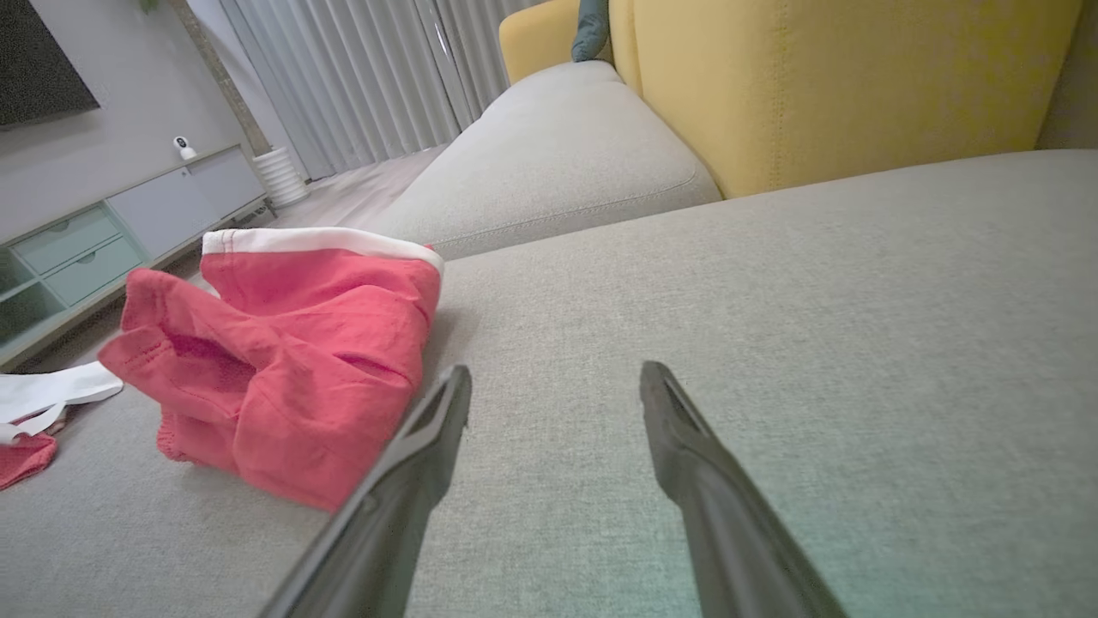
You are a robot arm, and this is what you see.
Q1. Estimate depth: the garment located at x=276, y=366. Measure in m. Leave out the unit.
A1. 0.18

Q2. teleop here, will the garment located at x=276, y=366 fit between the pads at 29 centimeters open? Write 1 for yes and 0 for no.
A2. 1

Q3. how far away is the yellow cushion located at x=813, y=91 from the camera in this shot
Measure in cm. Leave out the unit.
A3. 41

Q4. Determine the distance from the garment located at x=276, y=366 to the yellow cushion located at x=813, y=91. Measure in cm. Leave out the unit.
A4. 51

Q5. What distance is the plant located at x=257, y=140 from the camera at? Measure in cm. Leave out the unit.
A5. 303

